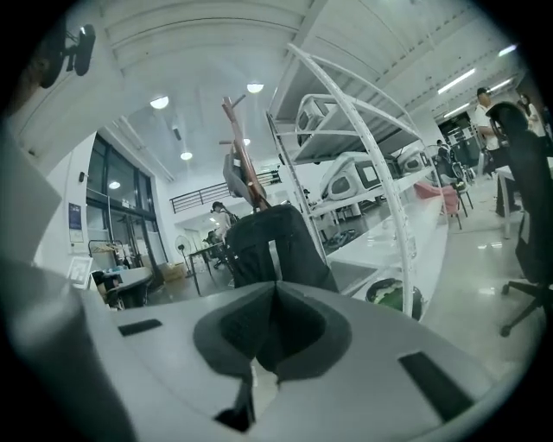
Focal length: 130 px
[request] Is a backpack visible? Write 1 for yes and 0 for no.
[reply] 1
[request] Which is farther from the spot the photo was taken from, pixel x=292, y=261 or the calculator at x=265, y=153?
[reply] I don't see any calculator in this image.
